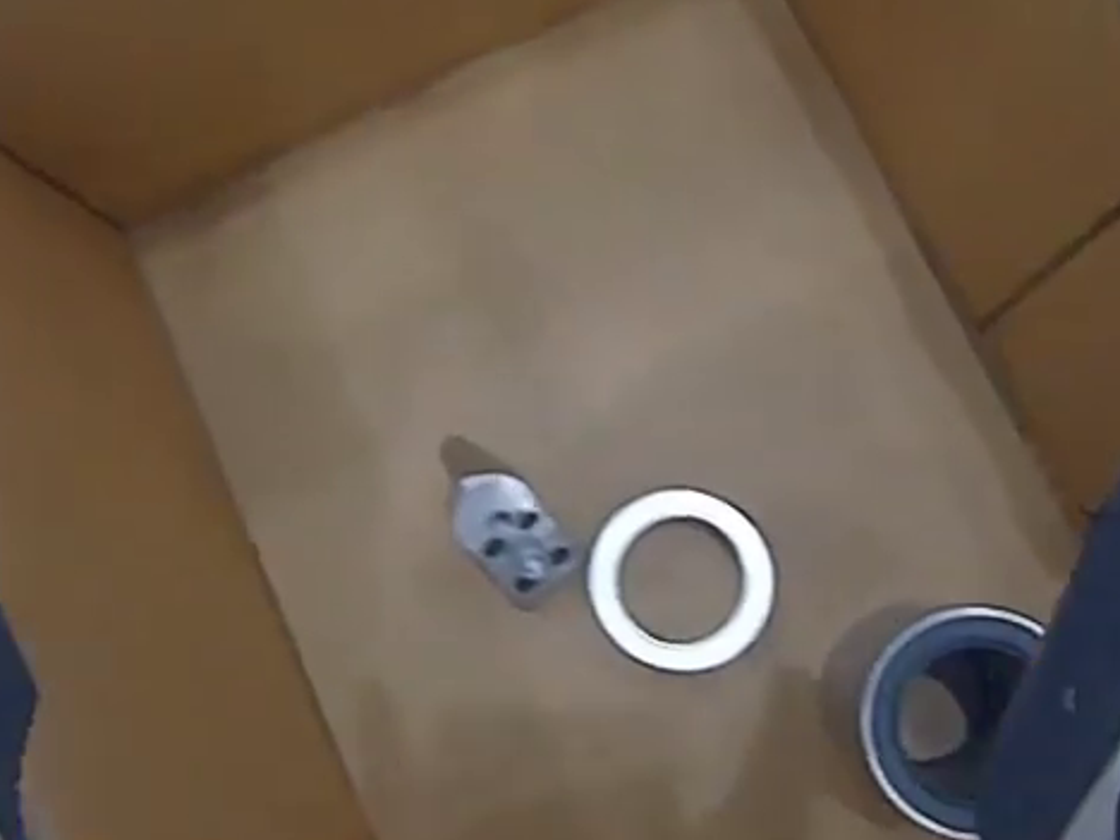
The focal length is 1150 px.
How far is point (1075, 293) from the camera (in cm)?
26.7
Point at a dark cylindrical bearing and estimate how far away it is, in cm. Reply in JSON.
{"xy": [929, 716], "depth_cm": 32.1}
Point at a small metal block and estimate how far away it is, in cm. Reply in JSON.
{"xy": [510, 537], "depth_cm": 32.3}
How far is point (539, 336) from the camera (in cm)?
34.9
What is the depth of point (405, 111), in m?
0.362
